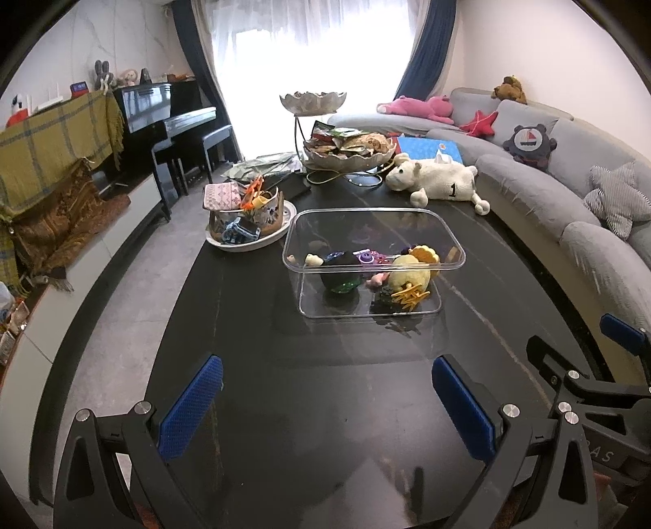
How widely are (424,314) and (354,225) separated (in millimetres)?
180

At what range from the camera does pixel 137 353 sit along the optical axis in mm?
770

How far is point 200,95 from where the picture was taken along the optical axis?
6.258 feet

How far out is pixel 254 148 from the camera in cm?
241.4

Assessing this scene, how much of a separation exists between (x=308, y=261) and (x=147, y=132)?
1632 mm

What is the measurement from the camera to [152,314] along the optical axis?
3.014 feet

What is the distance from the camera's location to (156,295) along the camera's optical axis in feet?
3.29

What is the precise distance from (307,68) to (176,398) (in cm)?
289.4

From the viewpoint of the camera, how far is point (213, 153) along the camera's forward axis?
91.51 inches

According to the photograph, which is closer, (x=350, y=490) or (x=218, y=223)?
(x=350, y=490)

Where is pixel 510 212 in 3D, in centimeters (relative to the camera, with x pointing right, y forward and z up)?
(89.7, 95.0, 34.6)

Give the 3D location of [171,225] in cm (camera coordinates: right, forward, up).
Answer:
(-109.9, 150.3, 40.7)

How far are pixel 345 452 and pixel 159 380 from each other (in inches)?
10.42

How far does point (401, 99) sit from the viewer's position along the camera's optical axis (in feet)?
6.27

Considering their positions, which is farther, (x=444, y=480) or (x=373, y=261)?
(x=373, y=261)

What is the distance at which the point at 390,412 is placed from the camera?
247 millimetres

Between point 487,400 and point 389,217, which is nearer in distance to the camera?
point 487,400
